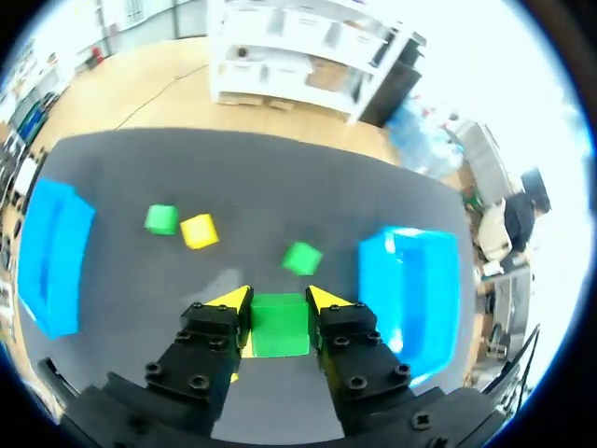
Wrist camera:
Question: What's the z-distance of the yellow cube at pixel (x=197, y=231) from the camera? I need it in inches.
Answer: 8.3

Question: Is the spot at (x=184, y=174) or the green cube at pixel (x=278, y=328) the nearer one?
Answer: green cube at pixel (x=278, y=328)

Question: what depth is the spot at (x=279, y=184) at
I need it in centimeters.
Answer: 28.5

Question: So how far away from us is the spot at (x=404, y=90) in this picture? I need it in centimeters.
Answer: 106.9

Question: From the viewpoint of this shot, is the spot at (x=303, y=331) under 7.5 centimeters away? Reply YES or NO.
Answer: NO

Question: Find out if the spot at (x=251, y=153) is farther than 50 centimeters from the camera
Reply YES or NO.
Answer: NO

